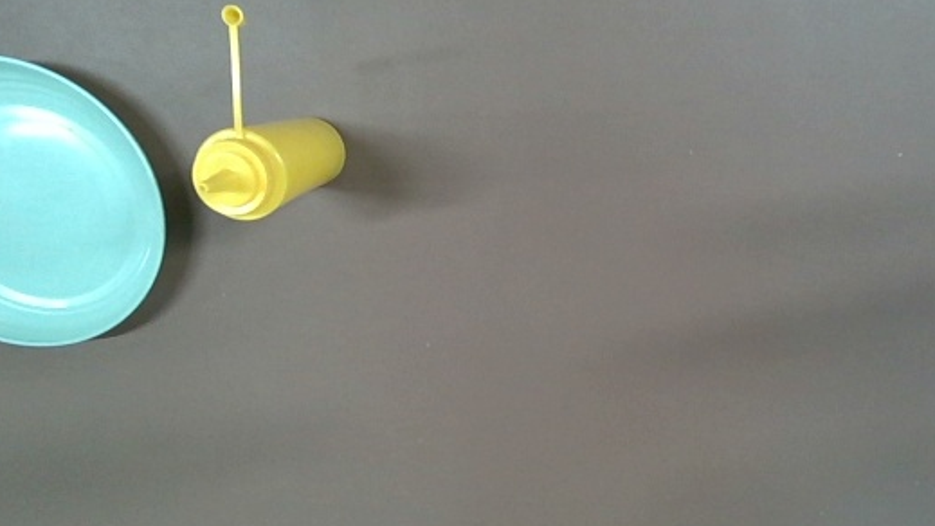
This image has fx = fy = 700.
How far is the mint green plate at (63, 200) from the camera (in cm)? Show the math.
Physical size: about 18.4 cm
Edges: (65, 80), (65, 343)
Apparent size = 343 - 80 = 263 px
Distance = focal length * physical size / apparent size = 700 * 18.4 / 263 = 49.0 cm
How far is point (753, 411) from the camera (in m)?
0.570
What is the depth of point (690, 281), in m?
0.535
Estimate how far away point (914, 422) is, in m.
0.580
